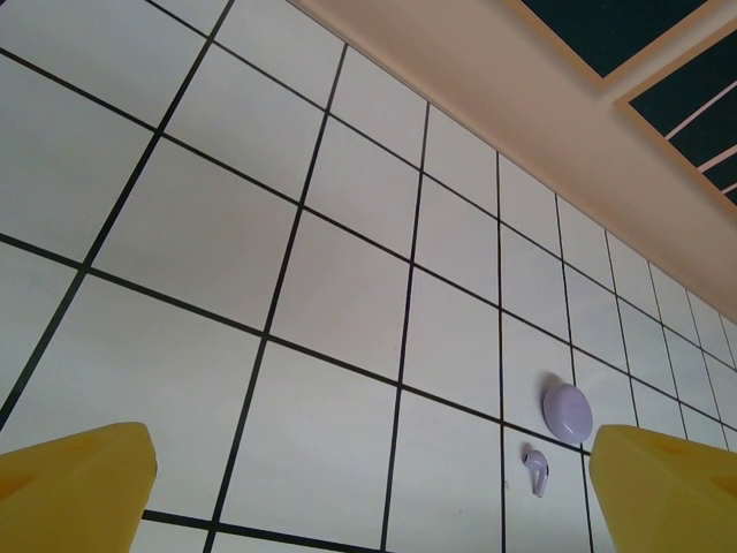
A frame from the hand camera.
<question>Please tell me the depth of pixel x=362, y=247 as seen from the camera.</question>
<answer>Roughly 33.7 centimetres from the viewpoint.</answer>
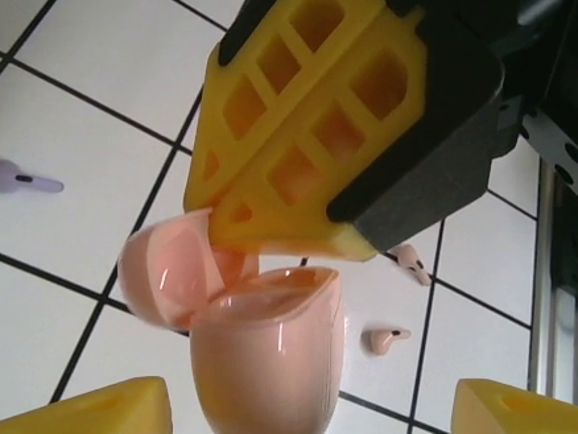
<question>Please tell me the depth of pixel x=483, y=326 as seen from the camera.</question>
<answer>Roughly 37.8 centimetres from the viewpoint.</answer>
